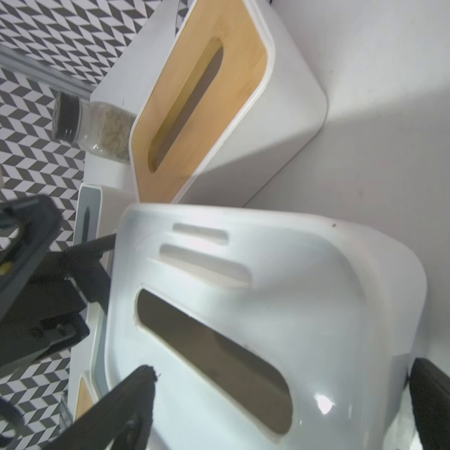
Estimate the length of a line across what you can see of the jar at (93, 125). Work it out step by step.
Physical span ≈ 4.8 cm
Opposite edges: (86, 151), (101, 102)
Span in pixels = √((101 − 86)² + (151 − 102)²) = 51 px
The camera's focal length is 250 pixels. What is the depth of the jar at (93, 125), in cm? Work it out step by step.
Distance = focal length × physical span / span in pixels = 250 × 4.8 / 51 = 23.5 cm
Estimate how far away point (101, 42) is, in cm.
50.0
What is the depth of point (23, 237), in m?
0.107
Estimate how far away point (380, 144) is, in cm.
15.4
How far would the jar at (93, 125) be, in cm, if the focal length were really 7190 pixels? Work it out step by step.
Distance = focal length × physical span / span in pixels = 7190 × 4.8 / 51 = 676.7 cm
